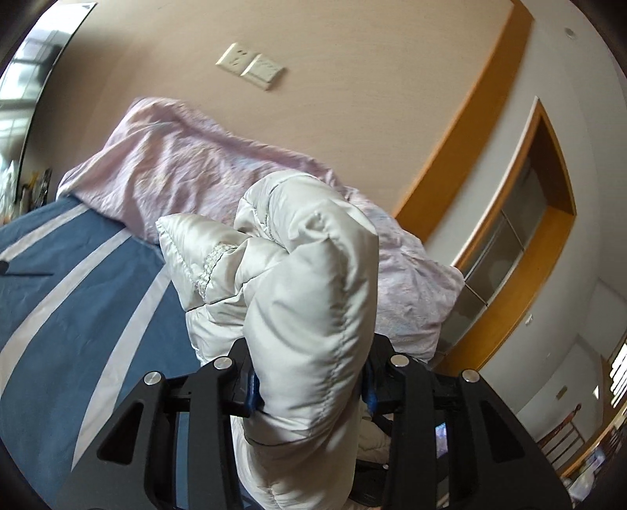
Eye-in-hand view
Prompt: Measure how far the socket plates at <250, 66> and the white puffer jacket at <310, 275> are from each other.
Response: 26.2 in.

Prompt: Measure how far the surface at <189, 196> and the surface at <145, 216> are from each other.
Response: 4.0 in.

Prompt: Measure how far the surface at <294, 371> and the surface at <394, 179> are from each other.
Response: 27.4 in.

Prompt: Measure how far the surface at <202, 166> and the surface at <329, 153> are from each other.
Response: 13.2 in.

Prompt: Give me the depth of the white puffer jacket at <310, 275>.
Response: 2.8 in.

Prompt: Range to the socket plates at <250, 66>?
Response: 18.8 in.

